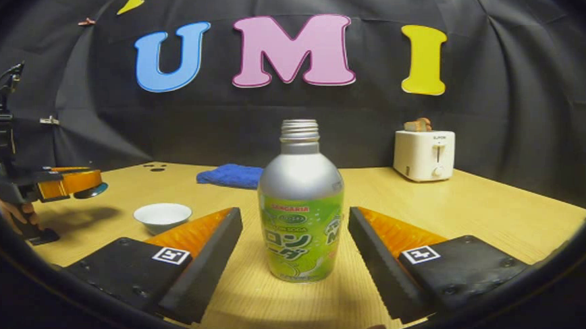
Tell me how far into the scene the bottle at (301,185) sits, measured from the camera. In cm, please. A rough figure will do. It's roughly 14cm from the lens.
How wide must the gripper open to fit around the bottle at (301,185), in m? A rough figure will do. About 0.06m across.
